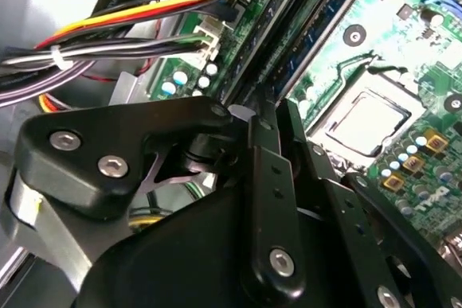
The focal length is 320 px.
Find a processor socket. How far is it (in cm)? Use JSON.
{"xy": [373, 111], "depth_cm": 18.2}
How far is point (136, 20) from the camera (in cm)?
11.5
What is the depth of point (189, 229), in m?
0.070
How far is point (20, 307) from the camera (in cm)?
19.0
